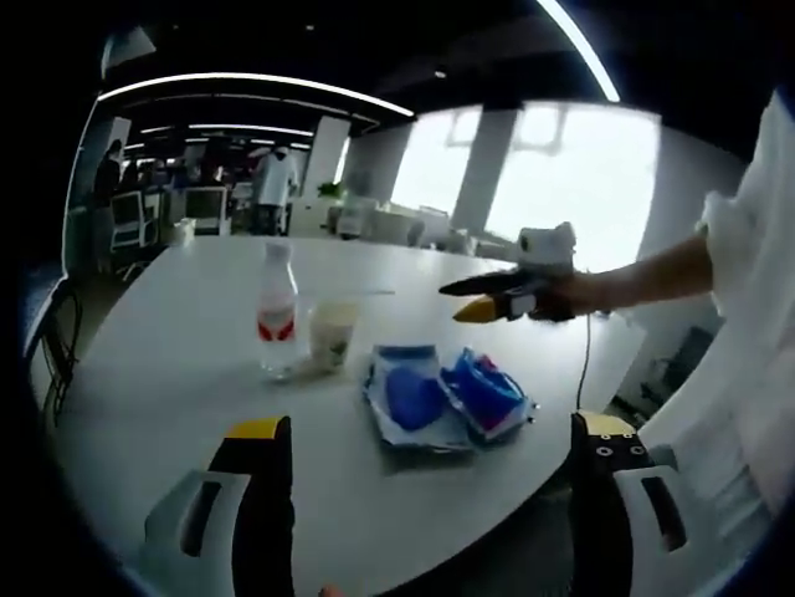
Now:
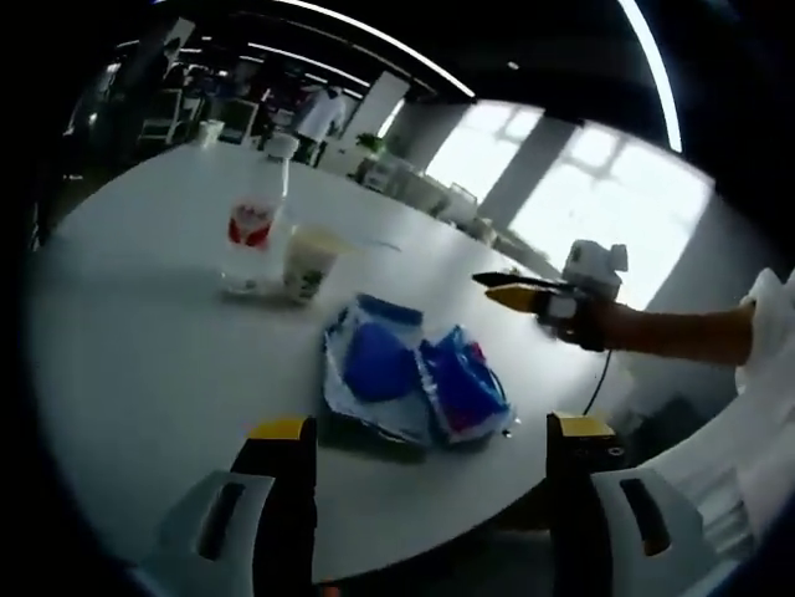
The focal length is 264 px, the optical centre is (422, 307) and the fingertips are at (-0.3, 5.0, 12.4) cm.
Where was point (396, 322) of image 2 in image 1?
[415, 360]
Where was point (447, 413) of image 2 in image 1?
[478, 419]
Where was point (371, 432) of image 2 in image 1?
[425, 451]
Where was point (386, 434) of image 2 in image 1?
[437, 449]
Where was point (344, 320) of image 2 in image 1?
[374, 373]
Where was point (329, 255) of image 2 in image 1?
[348, 326]
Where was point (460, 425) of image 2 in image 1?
[490, 425]
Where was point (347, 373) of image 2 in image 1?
[393, 414]
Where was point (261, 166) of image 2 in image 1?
[267, 270]
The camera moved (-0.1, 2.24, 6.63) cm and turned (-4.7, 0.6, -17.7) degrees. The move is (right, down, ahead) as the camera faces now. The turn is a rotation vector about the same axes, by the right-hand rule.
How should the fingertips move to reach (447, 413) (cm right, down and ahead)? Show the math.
Match in image 1: (478, 419)
Lens distortion: small
Without the rotation = (478, 419) rotated by (4.7, -0.6, 17.7) degrees = (441, 405)
Parallax in y = 405 - 413 = -8 px, too small to triangulate
Estimated depth ≈ 26.0 cm
Right of the camera ≈ 2.6 cm
Down from the camera ≈ 11.1 cm
Offset = (right, down, depth) - fingertips = (2.6, 11.1, 26.0) - (-0.3, 5.0, 12.4) = (2.9, 6.1, 13.6) cm
Between the fingers? no
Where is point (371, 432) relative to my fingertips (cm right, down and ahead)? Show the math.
Match in image 1: (425, 451)
Lens distortion: too large to triangulate
Estimated depth ≈ 21.6 cm
Right of the camera ≈ -4.7 cm
Down from the camera ≈ 11.3 cm
Offset = (right, down, depth) - fingertips = (-4.7, 11.3, 21.6) - (-0.3, 5.0, 12.4) = (-4.4, 6.3, 9.2) cm
Between the fingers? no
